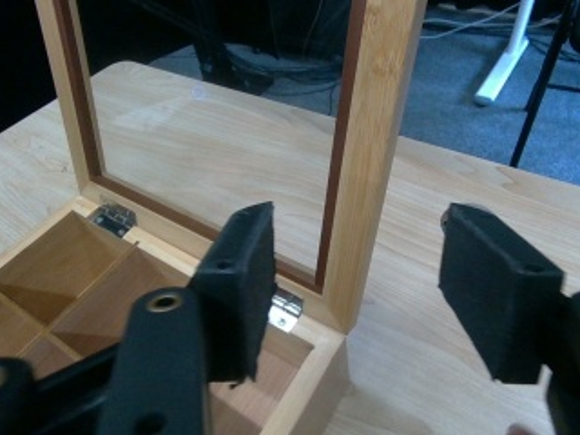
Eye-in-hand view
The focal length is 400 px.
Q: Of the surface at (x=33, y=234) and the surface at (x=347, y=227), is the latter farther from the camera?
A: nope
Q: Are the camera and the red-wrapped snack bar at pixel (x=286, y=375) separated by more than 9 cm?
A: not found
Q: Can the camera see the metal hinge right now?
A: yep
